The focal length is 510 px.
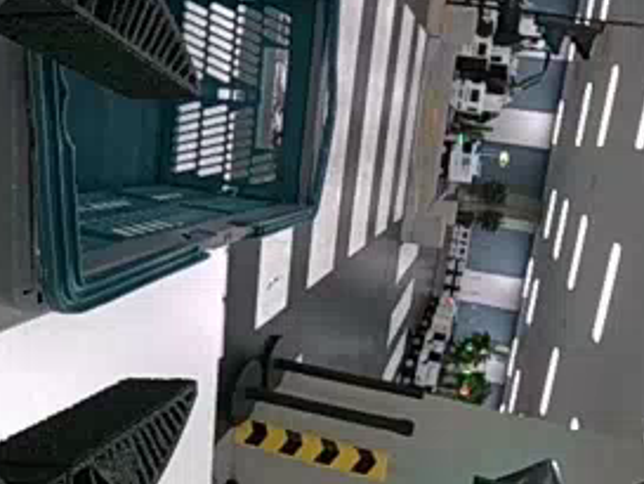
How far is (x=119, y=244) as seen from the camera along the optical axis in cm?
27.5

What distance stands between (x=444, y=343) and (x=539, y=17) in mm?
6525

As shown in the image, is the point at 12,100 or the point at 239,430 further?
the point at 239,430

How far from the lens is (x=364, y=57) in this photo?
3709 mm

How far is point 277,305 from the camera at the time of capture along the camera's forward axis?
293.7 cm

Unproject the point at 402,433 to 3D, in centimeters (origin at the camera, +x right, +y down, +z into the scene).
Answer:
(38.3, 90.1, 238.2)

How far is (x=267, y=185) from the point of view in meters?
0.476

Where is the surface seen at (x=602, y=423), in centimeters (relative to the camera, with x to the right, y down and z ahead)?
(301.4, 196.2, 514.9)

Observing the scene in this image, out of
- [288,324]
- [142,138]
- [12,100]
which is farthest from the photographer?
[288,324]

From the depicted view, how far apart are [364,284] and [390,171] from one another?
3.956 feet

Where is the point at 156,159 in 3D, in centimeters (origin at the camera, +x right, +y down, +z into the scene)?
(-15.1, -7.7, 49.7)

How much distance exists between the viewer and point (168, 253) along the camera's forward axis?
0.272 metres

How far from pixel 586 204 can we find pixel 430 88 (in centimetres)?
354.7

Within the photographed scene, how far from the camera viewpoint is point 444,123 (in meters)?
7.310

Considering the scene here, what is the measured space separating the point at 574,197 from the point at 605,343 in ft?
13.984

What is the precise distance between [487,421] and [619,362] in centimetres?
299.8

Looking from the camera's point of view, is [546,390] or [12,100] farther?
[546,390]

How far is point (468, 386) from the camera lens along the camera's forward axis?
10302mm

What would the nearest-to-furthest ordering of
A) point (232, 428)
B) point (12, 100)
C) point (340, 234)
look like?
point (12, 100) < point (232, 428) < point (340, 234)

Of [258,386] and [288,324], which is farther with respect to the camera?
[288,324]

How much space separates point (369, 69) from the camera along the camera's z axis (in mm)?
3845

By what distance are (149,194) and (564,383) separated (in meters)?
7.982

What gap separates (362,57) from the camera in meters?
3.668
